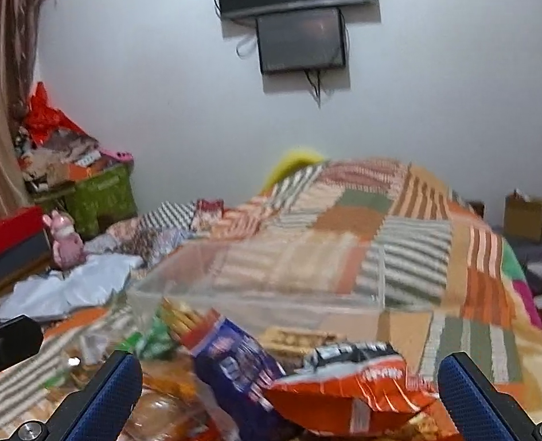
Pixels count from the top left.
1. From where the camera sits, does the surface at 263,401 lie nearer than the surface at 529,207? (Y/N)
Y.
2. Checking: how far is the surface at 222,404 from the surface at 529,207? Use a full sentence.
The distance from the surface at 222,404 to the surface at 529,207 is 60.6 inches.
3. Compute the depth of the surface at 150,425 in camera coordinates. Use a full sentence.
Looking through the camera, the surface at 150,425 is about 7.4 inches away.
4. The surface at 143,341 — depth? Use a full sentence.
Along the camera's viewing axis, the surface at 143,341 is 13.1 inches out.
